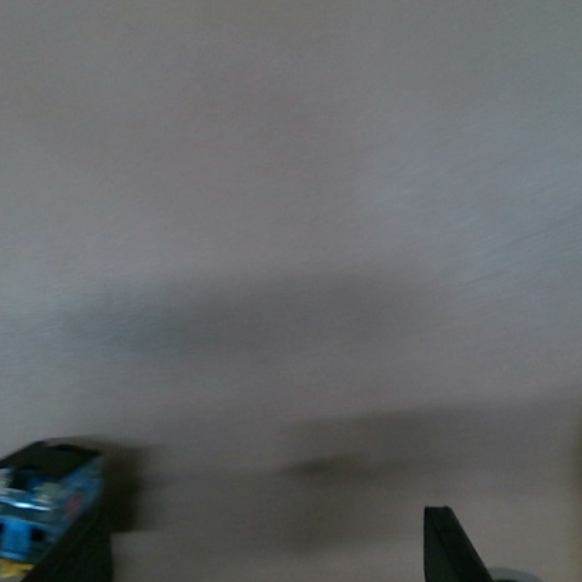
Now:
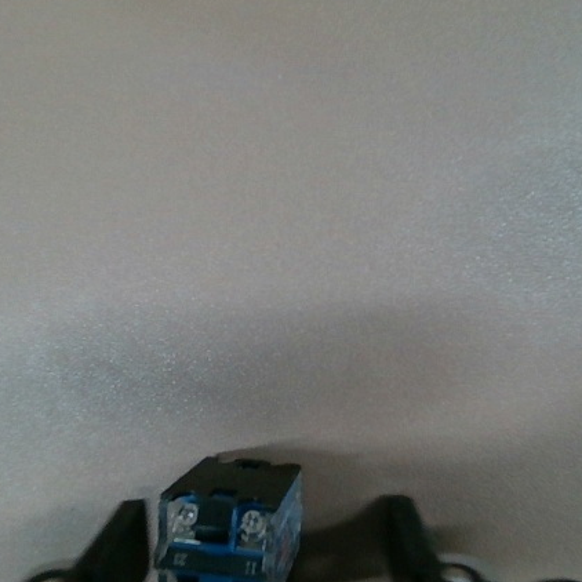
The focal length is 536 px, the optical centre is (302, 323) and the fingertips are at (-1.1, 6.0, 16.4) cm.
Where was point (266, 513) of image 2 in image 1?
[53, 483]
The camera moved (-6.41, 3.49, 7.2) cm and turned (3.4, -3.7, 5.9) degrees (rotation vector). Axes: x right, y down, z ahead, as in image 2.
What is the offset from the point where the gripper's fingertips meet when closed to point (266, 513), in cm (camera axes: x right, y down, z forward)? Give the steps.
Match in image 1: (53, 483)
Lens distortion: small
Without the rotation = (53, 483) rotated by (-3.4, 3.7, -5.9) degrees = (108, 537)
Parallax in x = 108 - 266 = -158 px
Pixels from centre = 108 - 302 = -194 px
Depth = (focal length × move right - pixels from centre × move ahead) / parallax = (536 × (-6.41) - (-194) × 7.2) / (-158) = (-3435.76 - (-1396.8)) / (-158) = -2038.96 / (-158) = 12.9 cm
Right of the camera = (x - centre x) × depth / focal length = (266 - 302) × 12.9 / 536 = -0.9 cm
Down from the camera = (y - centre y) × depth / focal length = (513 - 323) × 12.9 / 536 = 4.6 cm
From the fingertips = (right, down, depth) - fingertips = (-0.9, 4.6, 12.9) - (-1.1, 6.0, 16.4) = (0.2, -1.4, -3.5) cm
Between the fingers? maybe
